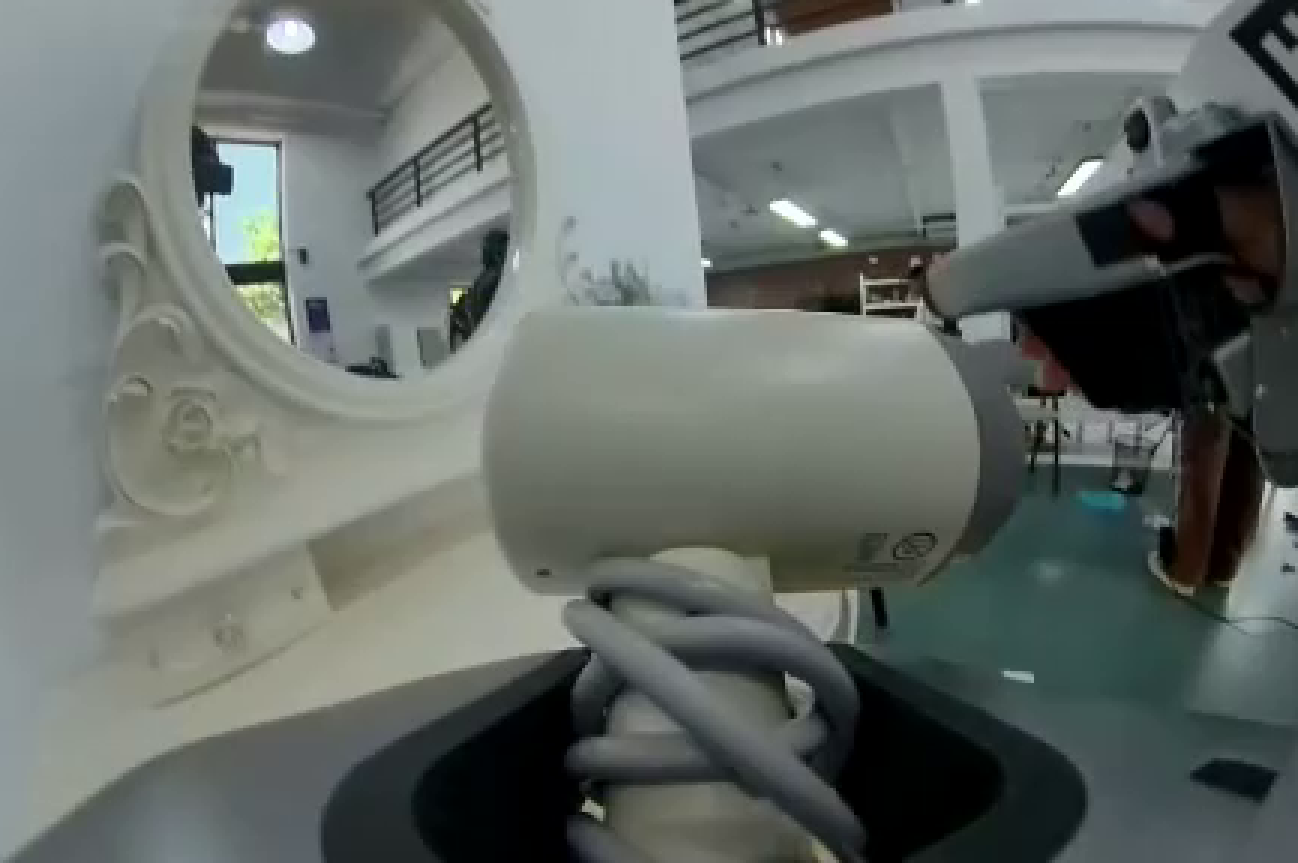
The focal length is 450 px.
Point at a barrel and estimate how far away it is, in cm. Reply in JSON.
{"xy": [738, 453], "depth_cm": 8.8}
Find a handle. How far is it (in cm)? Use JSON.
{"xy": [714, 819], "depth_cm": 5.9}
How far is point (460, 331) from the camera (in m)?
0.57
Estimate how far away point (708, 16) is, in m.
2.80
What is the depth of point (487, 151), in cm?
58.1
